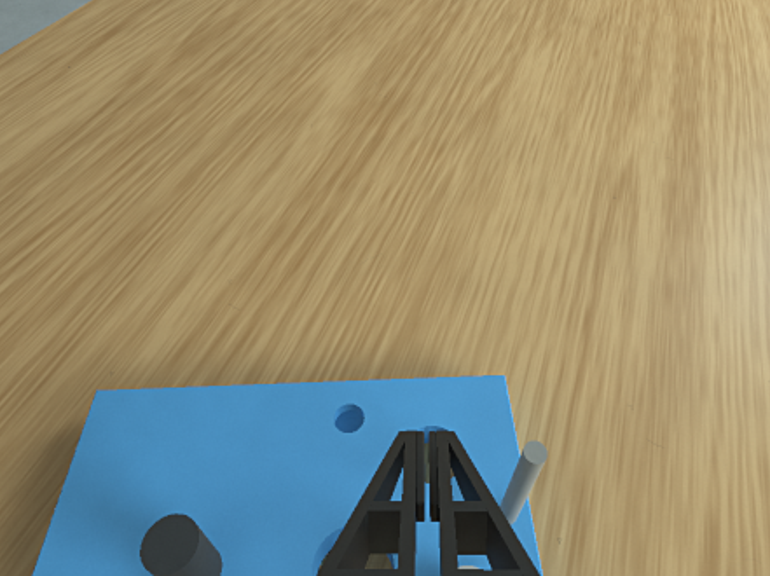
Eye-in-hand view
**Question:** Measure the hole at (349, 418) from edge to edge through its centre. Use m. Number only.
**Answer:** 0.01

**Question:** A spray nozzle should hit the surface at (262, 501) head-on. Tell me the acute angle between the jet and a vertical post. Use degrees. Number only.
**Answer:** 0

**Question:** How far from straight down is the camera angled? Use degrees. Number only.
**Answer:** 38

